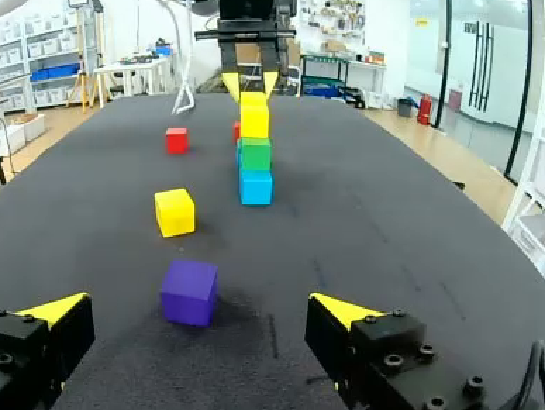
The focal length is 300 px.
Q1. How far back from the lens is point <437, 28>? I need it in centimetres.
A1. 356.7 centimetres

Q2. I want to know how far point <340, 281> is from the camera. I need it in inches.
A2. 9.0 inches

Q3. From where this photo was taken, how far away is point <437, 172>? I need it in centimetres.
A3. 45.6 centimetres

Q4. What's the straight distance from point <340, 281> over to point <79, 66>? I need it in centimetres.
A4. 472.6 centimetres

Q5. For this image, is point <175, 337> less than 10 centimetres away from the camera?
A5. no

